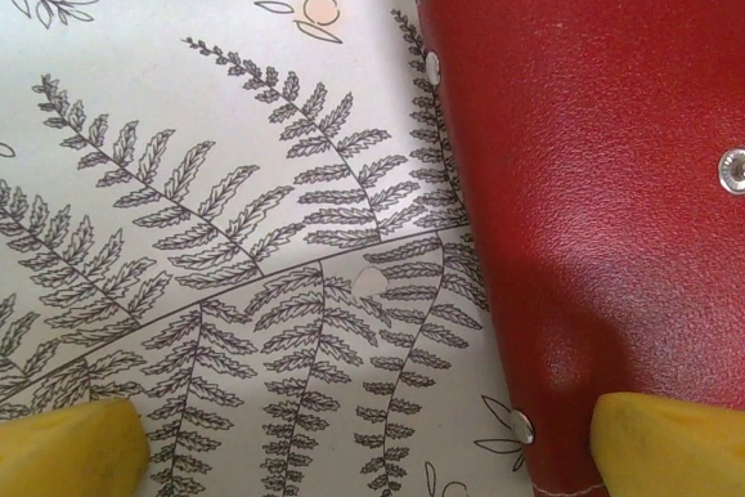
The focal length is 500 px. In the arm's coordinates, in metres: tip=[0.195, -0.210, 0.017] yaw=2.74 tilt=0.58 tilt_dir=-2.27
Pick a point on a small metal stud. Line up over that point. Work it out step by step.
Small metal stud: pixel (740, 170)
Where the gripper would land: (374, 404)
Error right in the picture ≈ 0.067 m
Error up in the picture ≈ 0.044 m
Picture right, in the arm's axes = (cos(yaw), sin(yaw)) = (cos(2.74), sin(2.74)) = (-0.920, 0.391)
Picture up, in the arm's axes = (-sin(yaw), cos(yaw)) = (-0.391, -0.920)
Move = error right × picture right + error up × picture up = 0.067 × (-0.920, 0.391) + 0.044 × (-0.391, -0.920) = (-0.079, -0.014) m
Target = tip + move = (0.195, -0.210) + (-0.079, -0.014) = (0.116, -0.224) m
Length of the move = √((-0.079)² + (-0.014)²) = 0.080 m
Lined up before the move (within 0.02 m)? 0.080 ≥ 0.02, so no
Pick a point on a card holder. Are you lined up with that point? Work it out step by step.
Card holder: pixel (602, 61)
Where the gripper would land: (374, 404)
Error right in the picture ≈ 0.039 m
Error up in the picture ≈ 0.063 m
Picture right, in the arm's axes = (cos(yaw), sin(yaw)) = (cos(2.74), sin(2.74)) = (-0.920, 0.391)
Picture up, in the arm's axes = (-sin(yaw), cos(yaw)) = (-0.391, -0.920)
Move = error right × picture right + error up × picture up = 0.039 × (-0.920, 0.391) + 0.063 × (-0.391, -0.920) = (-0.061, -0.043) m
Target = tip + move = (0.195, -0.210) + (-0.061, -0.043) = (0.134, -0.253) m
Length of the move = √((-0.061)² + (-0.043)²) = 0.075 m
Lined up (within 0.02 m)? 0.075 ≥ 0.02, so no
